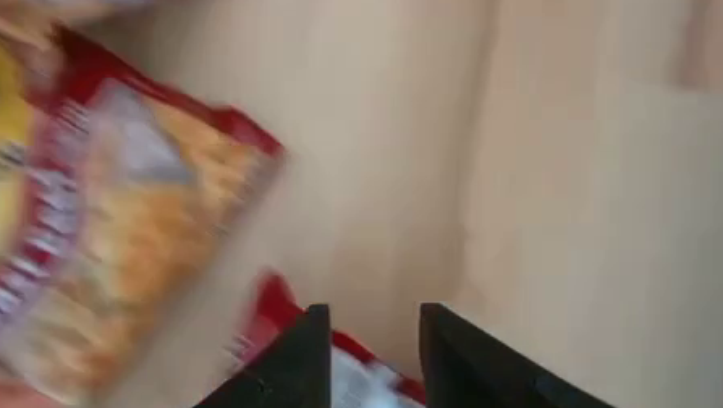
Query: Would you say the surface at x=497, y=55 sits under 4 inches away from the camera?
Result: Nope.
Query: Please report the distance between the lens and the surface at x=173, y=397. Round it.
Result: 7 inches.
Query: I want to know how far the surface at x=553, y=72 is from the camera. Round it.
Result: 8 inches.
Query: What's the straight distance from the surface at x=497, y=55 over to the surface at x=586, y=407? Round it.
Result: 6 inches.
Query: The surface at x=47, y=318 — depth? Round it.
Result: 6 inches.
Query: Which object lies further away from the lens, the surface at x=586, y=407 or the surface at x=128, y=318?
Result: The surface at x=128, y=318.
